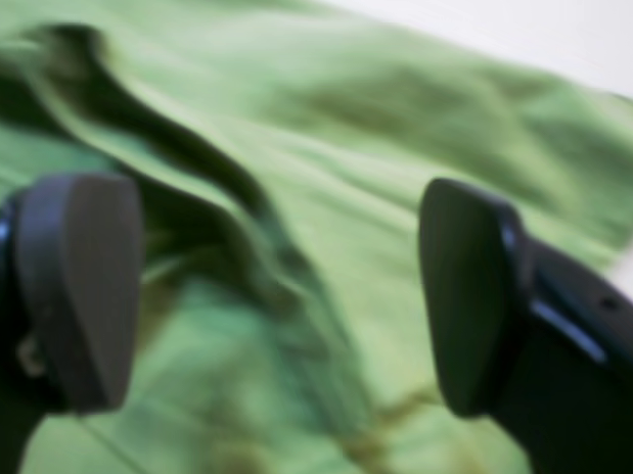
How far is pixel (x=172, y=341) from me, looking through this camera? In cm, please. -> 17.2cm
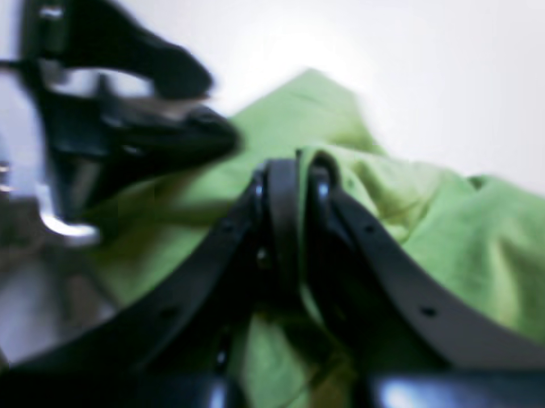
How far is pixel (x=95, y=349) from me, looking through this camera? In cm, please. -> 5.0cm
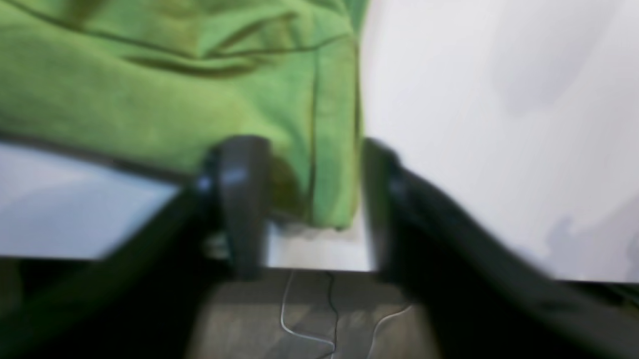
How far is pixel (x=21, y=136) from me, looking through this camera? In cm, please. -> 10.9cm
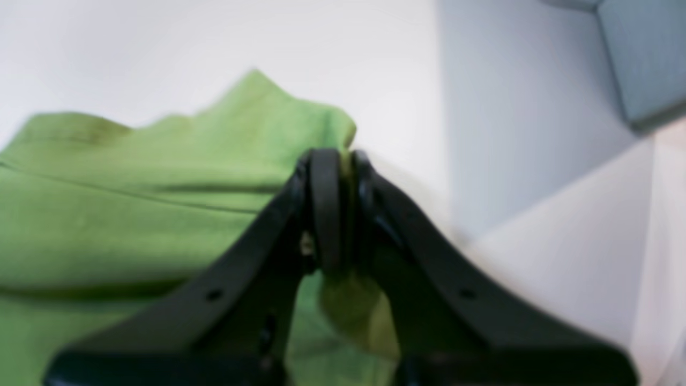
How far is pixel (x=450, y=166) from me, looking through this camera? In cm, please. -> 17.6cm
